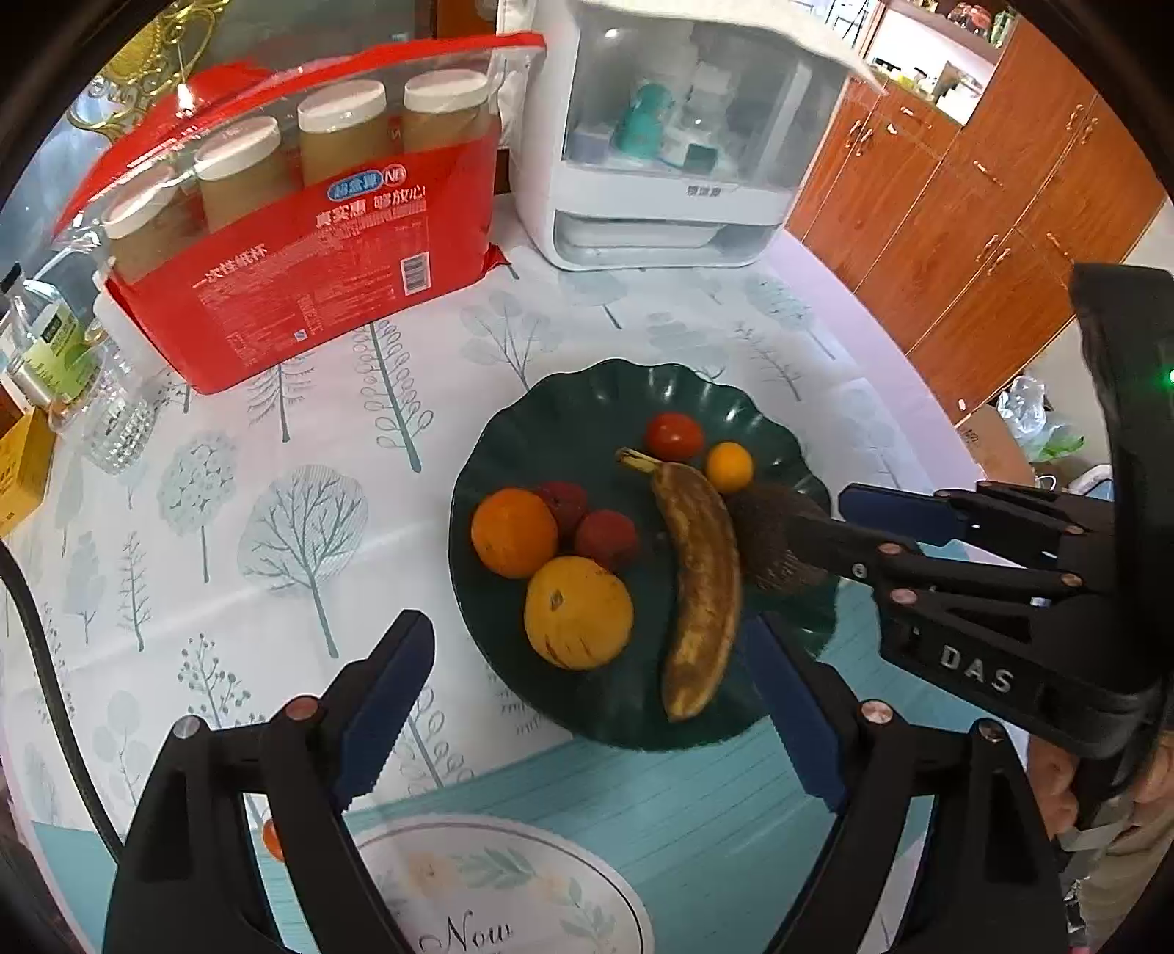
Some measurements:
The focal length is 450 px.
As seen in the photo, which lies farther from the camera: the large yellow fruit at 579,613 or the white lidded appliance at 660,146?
The white lidded appliance
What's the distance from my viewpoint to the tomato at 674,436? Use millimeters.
275 mm
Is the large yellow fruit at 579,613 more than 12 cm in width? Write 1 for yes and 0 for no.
0
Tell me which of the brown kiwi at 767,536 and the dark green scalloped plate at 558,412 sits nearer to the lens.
The brown kiwi
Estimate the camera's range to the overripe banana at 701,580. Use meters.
0.23 m
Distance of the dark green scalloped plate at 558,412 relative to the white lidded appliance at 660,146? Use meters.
0.24 m
